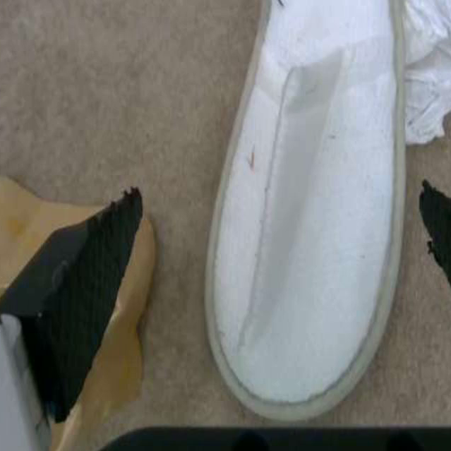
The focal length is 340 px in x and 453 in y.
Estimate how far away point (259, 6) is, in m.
0.252
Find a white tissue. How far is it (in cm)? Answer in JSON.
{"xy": [444, 61], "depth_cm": 20.5}
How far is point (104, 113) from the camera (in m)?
0.249
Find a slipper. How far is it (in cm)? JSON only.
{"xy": [308, 230], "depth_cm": 18.1}
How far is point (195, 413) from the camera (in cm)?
20.1
